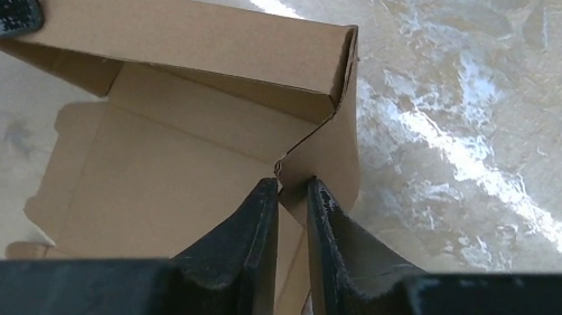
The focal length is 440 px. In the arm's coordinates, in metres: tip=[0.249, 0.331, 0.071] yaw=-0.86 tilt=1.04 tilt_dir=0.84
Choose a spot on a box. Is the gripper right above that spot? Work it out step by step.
Box: pixel (227, 97)
Going straight down, the gripper lands at: (291, 188)
Gap right in the image ≈ -0.045 m
Gap up in the image ≈ 0.046 m
Image right, in the arm's axes = (cos(yaw), sin(yaw)) = (cos(-0.86), sin(-0.86)) = (0.652, -0.758)
Image up, in the arm's axes = (-sin(yaw), cos(yaw)) = (0.758, 0.652)
Move = gap right × image right + gap up × image up = -0.045 × (0.652, -0.758) + 0.046 × (0.758, 0.652) = (0.006, 0.064) m
Goal = tip + move = (0.249, 0.331) + (0.006, 0.064) = (0.255, 0.395) m
Length of the move = √(0.006² + 0.064²) = 0.064 m
Lined up (within 0.02 m)? 0.064 ≥ 0.02, so no
